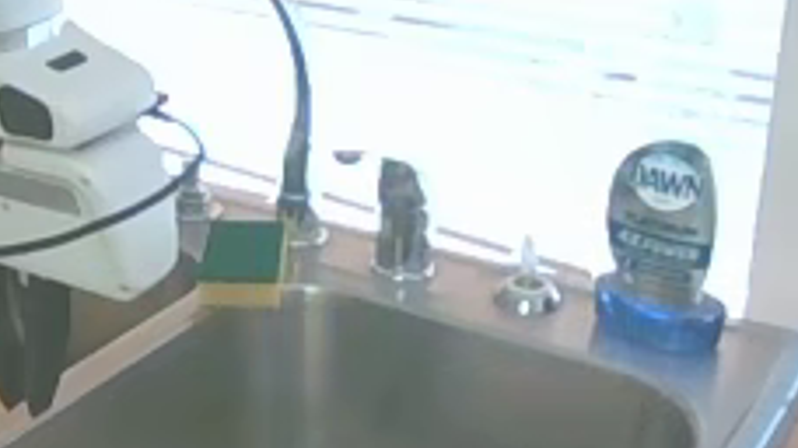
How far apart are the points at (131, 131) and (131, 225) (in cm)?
4.6
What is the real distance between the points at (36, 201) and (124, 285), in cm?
6.1
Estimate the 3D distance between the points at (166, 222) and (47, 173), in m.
0.06
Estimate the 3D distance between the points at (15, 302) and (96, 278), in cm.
7.5
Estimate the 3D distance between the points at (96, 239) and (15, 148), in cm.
5.6
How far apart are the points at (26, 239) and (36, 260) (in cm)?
1.1
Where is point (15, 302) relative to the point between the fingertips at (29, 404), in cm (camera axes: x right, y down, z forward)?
0.0, -5.7, -4.8
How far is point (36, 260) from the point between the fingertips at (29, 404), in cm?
11.5
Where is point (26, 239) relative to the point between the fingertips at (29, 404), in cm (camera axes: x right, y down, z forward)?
1.2, -8.9, -8.4
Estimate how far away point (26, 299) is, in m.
0.70
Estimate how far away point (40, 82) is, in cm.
61.8
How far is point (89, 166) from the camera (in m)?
0.61
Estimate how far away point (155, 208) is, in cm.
64.3
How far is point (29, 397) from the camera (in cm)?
73.0
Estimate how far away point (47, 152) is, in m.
0.62
